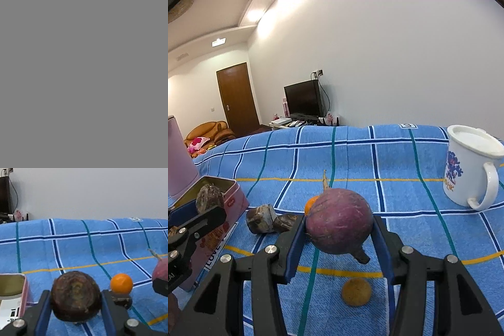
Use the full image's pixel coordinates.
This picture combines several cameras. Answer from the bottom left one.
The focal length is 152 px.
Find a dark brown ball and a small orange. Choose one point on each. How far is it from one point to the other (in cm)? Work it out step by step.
Dark brown ball: pixel (75, 296), depth: about 10.6 cm
Small orange: pixel (121, 284), depth: about 21.2 cm
Gap across the image: about 6.8 cm
Depth gap = 21.2 - 10.6 = 10.6 cm
Distance = sqrt(gap across the image^2 + depth gap^2) = sqrt(6.8^2 + 10.6^2) = 12.6 cm
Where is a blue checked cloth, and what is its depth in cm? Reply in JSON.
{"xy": [80, 245], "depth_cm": 32.7}
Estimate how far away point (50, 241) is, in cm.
31.7
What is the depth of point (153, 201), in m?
1.053
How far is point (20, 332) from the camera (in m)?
0.071
